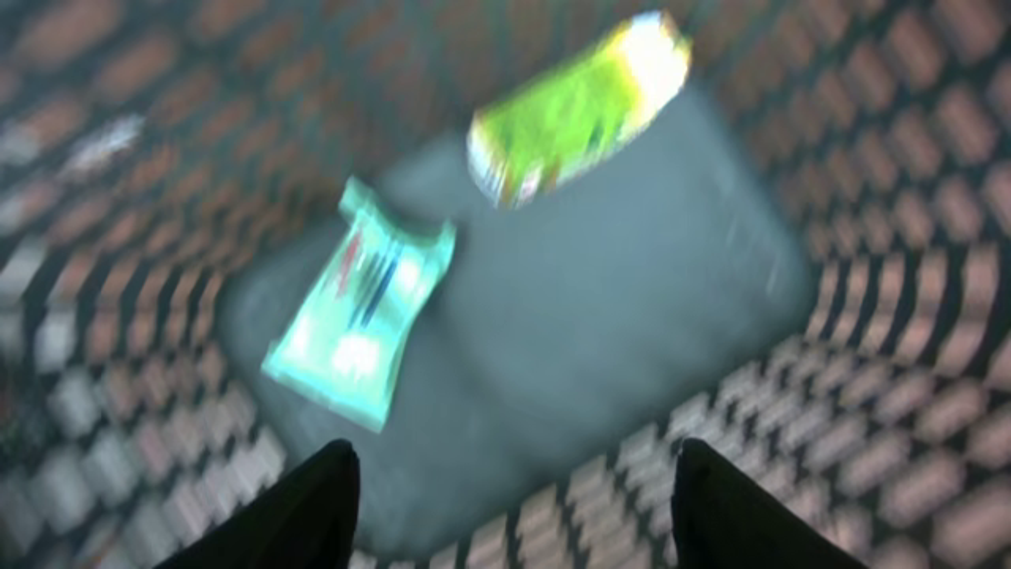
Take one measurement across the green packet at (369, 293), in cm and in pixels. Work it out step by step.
Physical size ≈ 12.7 cm
Opposite edges: (319, 401), (401, 227)
Size in the image = sqrt((401 - 319)^2 + (401 - 227)^2) = 192 px
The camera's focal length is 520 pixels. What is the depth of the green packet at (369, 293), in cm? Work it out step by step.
Depth = focal length * physical size / size in the image = 520 * 12.7 / 192 = 34.4 cm
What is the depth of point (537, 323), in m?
0.339
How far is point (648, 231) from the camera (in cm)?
33.7
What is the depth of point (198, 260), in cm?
28.7
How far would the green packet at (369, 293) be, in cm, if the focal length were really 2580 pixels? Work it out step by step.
Depth = focal length * physical size / size in the image = 2580 * 12.7 / 192 = 170.7 cm
